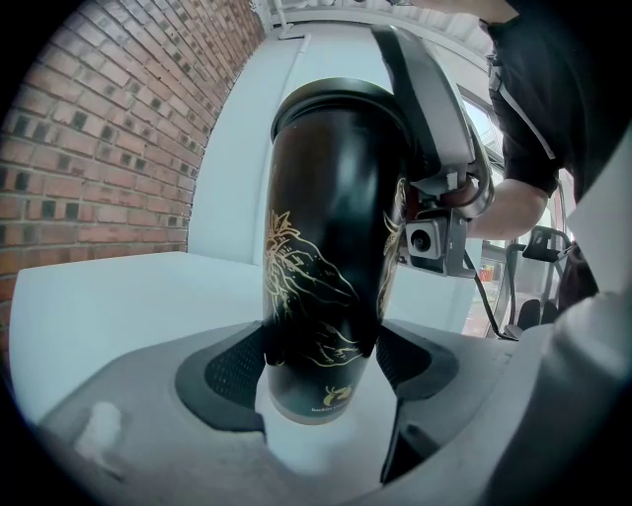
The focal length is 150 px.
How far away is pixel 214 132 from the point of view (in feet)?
1.832

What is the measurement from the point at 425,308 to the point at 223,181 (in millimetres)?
1036

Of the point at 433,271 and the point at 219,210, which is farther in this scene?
the point at 219,210

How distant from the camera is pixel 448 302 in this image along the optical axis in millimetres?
519

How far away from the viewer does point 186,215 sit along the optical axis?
0.559m

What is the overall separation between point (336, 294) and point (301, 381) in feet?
0.250

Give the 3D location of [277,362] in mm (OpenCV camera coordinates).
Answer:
(-30, 83, 92)

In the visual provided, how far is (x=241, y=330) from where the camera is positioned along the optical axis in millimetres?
86

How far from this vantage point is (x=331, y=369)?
0.080 meters

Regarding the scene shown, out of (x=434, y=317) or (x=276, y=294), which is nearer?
(x=276, y=294)

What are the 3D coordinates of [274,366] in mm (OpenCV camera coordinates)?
(-35, 90, 95)

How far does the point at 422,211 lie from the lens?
0.338 ft

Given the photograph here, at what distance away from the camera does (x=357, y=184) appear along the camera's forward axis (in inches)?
2.59

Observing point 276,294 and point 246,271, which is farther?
point 246,271

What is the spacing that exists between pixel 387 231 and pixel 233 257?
0.639 meters

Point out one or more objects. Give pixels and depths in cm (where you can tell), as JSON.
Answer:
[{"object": "black travel cup", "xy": [325, 247], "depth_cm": 6.9}, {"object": "brick wall", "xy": [108, 129]}]

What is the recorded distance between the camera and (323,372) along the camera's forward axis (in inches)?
3.15

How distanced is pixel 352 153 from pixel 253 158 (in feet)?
2.193
